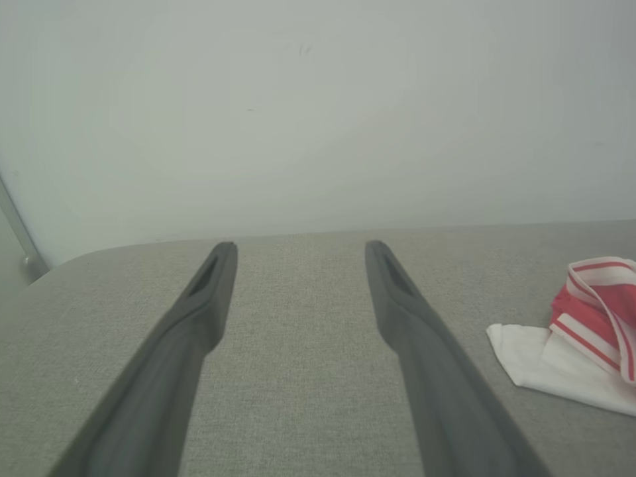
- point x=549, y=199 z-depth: 65.8 cm.
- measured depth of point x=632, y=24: 50.2 cm.
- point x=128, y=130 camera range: 59.8 cm.
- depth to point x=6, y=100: 56.7 cm.
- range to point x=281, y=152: 61.6 cm.
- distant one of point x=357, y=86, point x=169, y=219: Point x=169, y=219.
